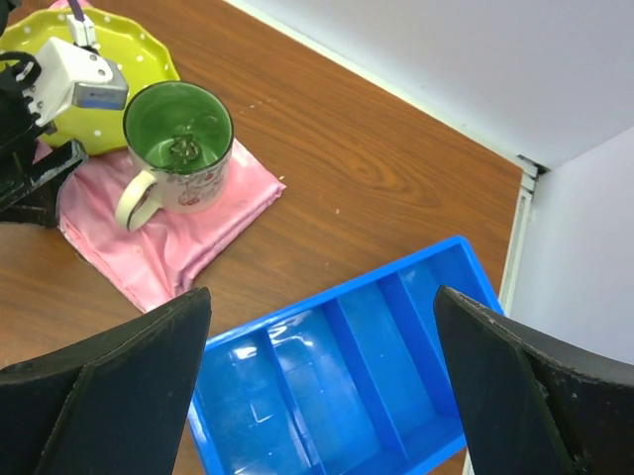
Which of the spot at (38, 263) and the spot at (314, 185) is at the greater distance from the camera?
The spot at (314, 185) lies farther out.
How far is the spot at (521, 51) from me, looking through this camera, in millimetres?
Somewhere near 519 millimeters.
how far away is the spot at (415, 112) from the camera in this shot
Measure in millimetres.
615 millimeters from the camera.
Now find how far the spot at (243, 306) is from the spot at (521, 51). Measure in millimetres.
Somewhere around 493 millimeters.
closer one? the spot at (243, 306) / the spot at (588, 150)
The spot at (243, 306) is closer to the camera.
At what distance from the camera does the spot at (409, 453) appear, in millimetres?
400 millimeters or so.
